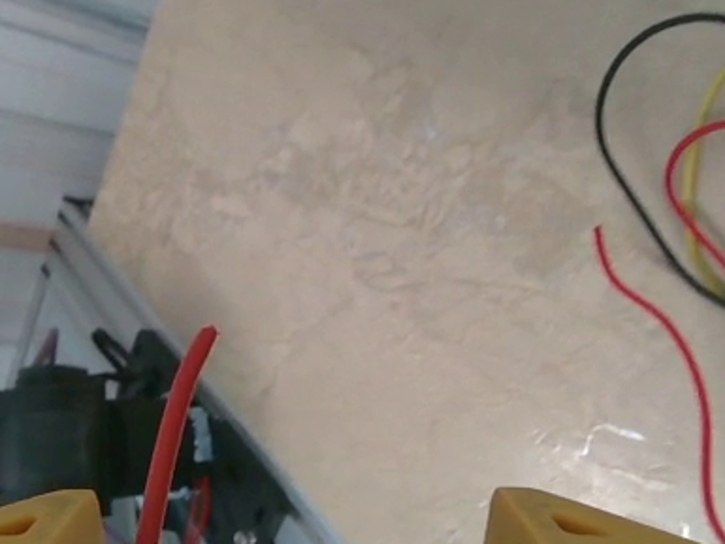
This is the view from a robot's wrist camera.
The camera sees point (89,4) at a depth of 62.7 cm.
The camera sees point (402,294) at a depth of 38.7 cm.
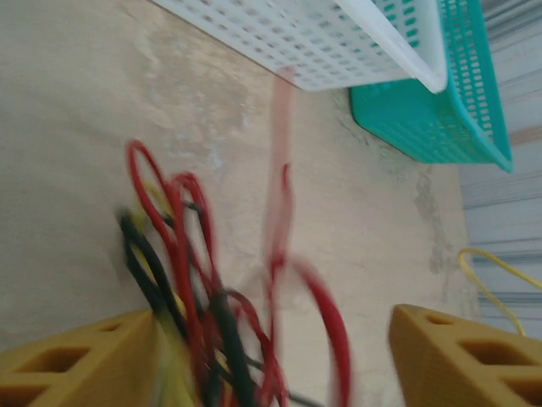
The camera sees point (422,147) at a depth of 38.5 cm.
The camera sees point (140,118) at a depth of 17.5 cm.
